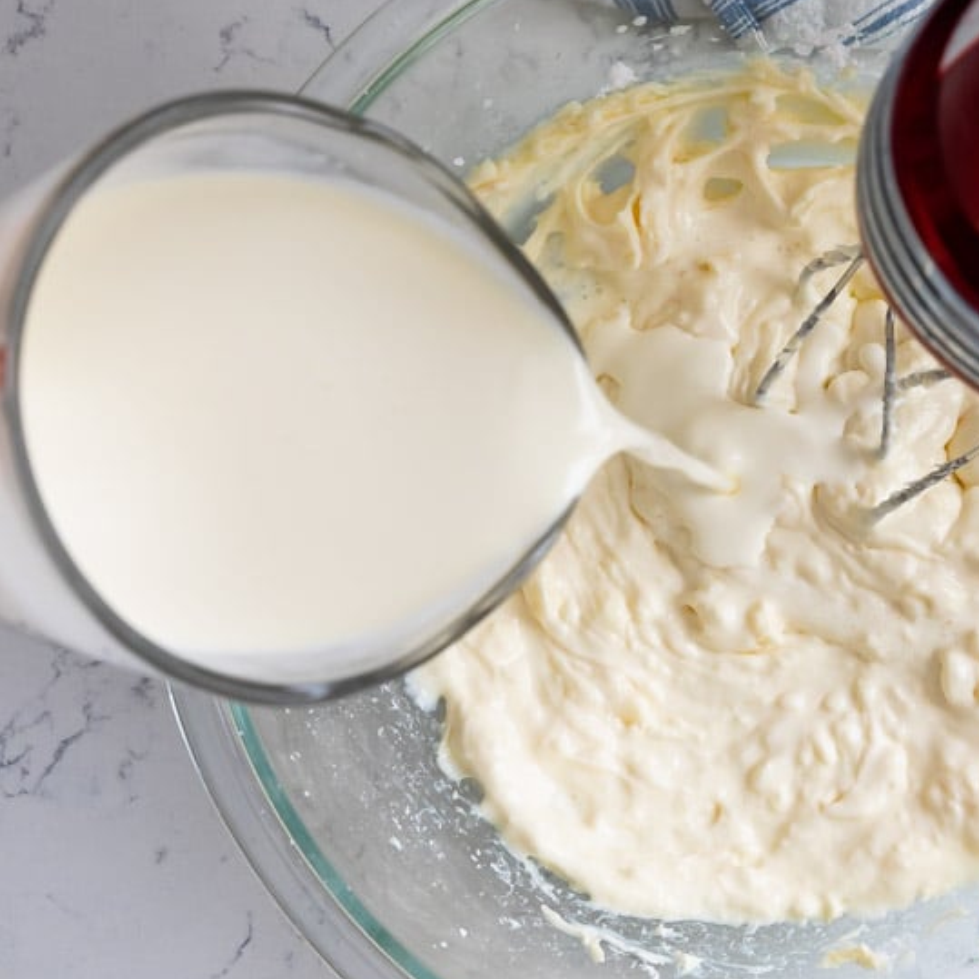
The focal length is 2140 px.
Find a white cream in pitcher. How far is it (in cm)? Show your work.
Location: (295, 416)
Edge pixels: (24, 346), (578, 489)
Apparent span = sqrt((578 - 24)^2 + (489 - 346)^2) = 572 px
Real span: about 10.4 cm
Depth = focal length * real span / apparent span = 2140 * 10.4 / 572 = 38.9 cm
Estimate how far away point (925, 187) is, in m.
0.37
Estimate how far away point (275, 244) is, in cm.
38.9
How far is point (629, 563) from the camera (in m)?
0.52
